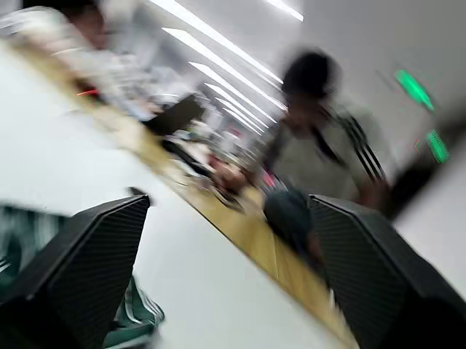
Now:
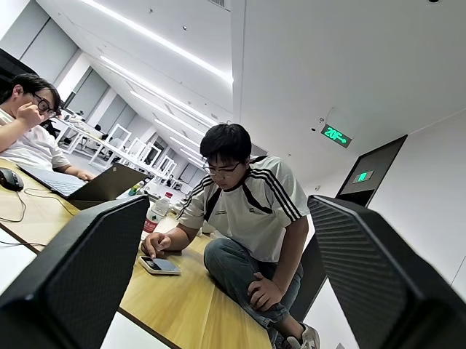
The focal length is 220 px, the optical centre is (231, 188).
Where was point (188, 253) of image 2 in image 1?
[245, 198]
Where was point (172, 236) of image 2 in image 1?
[236, 177]
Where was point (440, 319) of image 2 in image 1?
on the gripper
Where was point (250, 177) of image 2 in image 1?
[328, 125]
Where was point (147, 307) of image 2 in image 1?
[228, 228]
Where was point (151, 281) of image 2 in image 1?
[225, 210]
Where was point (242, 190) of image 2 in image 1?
[316, 138]
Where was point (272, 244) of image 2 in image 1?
hidden
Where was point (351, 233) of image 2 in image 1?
on the gripper
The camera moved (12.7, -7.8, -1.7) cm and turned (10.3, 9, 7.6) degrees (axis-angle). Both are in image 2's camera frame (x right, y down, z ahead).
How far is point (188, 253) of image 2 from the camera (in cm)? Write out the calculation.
Match in image 1: (245, 198)
Lens distortion: small
Corrected for the turn = (245, 198) rotated by (-10.3, -9, -7.6) degrees = (214, 239)
Shift in x = 214 − 188 = 26 px
Pixels from centre = 214 − 231 = -17 px
Depth = (focal length × move right − pixels from centre × move ahead) ÷ shift = (220 × 12.7 − (-17) × (-1.7)) ÷ 26 = (2794 − 28.9) ÷ 26 = 2765.1 ÷ 26 = 106.3 cm
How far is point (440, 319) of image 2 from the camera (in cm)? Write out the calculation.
Match in image 1: it moves with the camera, so can't triangulate
Depth by eye ≈ 4.6 cm
